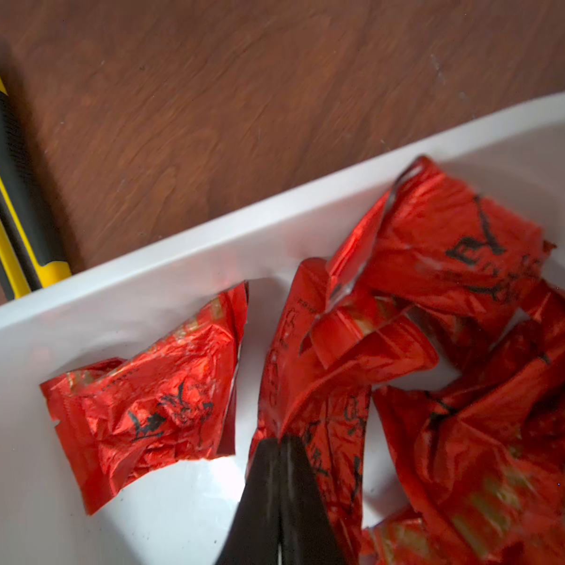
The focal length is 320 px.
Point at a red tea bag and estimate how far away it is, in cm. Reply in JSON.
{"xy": [144, 413], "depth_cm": 12.0}
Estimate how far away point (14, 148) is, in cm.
15.3
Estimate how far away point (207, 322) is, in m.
0.116
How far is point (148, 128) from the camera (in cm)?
14.6
